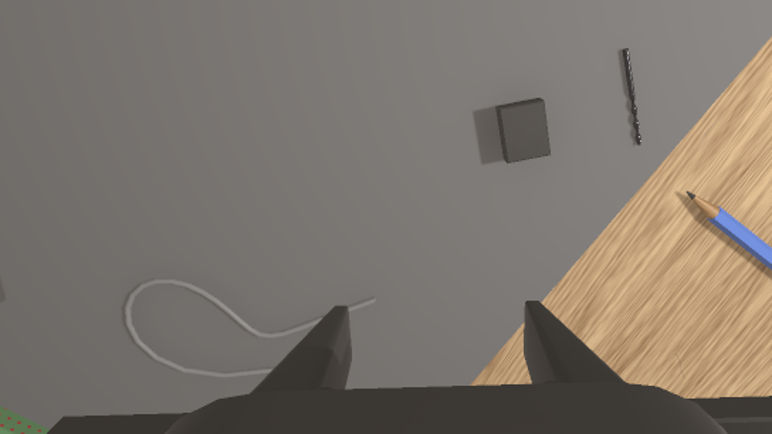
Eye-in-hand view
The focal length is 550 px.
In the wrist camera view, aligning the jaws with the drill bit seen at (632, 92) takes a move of 11.6 centimetres to the right and 3.9 centimetres up.
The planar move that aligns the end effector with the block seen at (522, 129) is 5.1 centimetres to the right and 2.0 centimetres up.
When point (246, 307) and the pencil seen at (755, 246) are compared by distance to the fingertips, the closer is point (246, 307).
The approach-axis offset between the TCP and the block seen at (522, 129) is 19.0 centimetres.
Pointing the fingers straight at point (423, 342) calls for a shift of 0.7 centimetres to the left and 12.5 centimetres down.
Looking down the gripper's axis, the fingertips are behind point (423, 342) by 20.4 centimetres.
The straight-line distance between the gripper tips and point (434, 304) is 22.6 centimetres.
